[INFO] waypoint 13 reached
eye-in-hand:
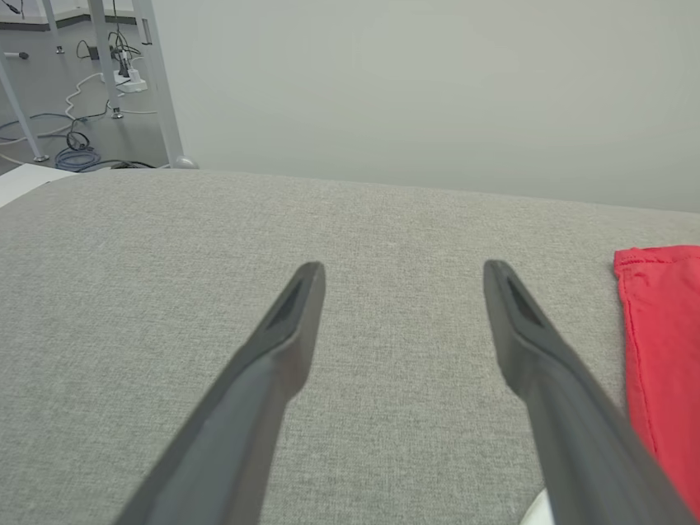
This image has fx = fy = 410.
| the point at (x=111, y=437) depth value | 20.7 cm. |
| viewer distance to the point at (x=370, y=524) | 17.9 cm. |
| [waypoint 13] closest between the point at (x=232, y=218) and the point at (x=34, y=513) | The point at (x=34, y=513). |
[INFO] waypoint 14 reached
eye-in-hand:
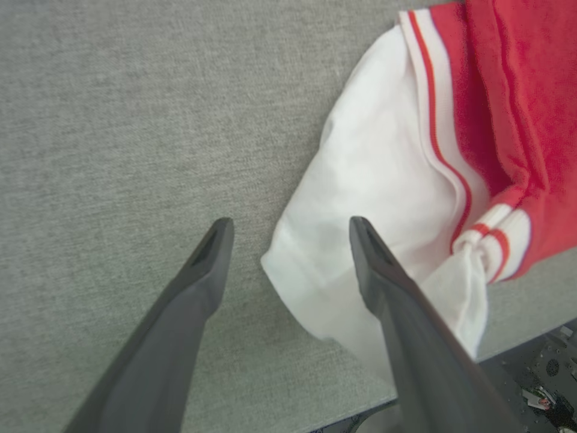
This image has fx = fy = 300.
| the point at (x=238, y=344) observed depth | 12.9 cm. |
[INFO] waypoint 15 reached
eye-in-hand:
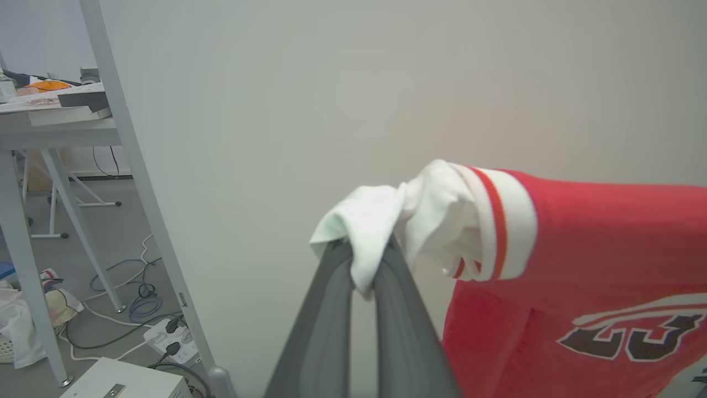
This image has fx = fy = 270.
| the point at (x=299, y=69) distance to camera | 31.4 cm. |
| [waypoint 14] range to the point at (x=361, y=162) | 12.2 cm. |
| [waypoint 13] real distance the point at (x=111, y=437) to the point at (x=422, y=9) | 55.7 cm. |
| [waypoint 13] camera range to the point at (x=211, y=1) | 54.1 cm. |
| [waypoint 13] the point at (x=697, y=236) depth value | 37.1 cm. |
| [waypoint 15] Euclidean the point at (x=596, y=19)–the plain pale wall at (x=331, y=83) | 30.0 cm. |
